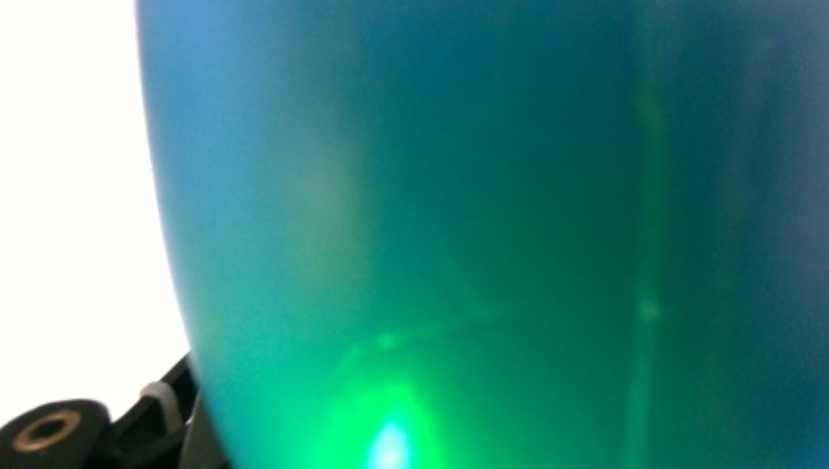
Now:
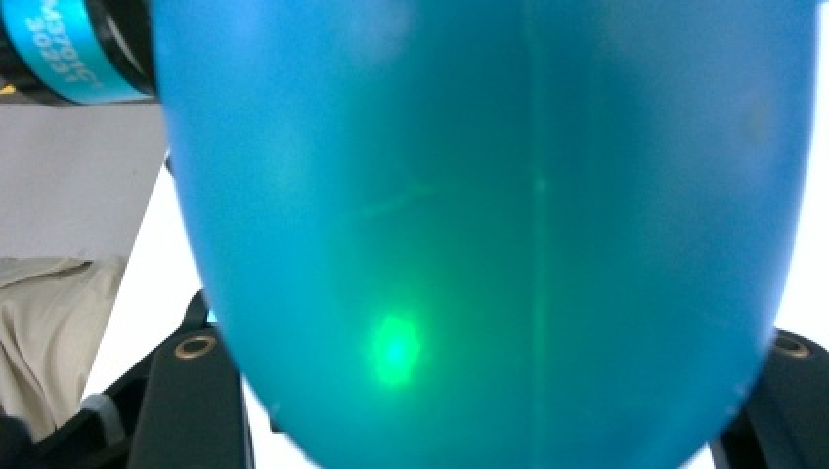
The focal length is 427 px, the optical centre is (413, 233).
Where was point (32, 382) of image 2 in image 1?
out of view
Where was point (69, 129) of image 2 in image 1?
out of view
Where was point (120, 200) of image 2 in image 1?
out of view
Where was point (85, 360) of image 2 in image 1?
out of view
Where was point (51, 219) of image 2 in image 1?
out of view
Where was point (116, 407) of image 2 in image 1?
on the gripper
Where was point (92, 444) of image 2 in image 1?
on the gripper
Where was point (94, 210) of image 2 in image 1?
out of view
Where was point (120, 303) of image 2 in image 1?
out of view
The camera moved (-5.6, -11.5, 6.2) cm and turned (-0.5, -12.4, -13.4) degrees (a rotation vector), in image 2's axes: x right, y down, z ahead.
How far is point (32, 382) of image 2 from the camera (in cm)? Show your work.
Match in image 1: out of view, so can't triangulate
Depth by eye ≈ 33.2 cm
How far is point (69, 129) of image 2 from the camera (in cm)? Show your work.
Match in image 1: out of view, so can't triangulate
Depth by eye ≈ 91.5 cm
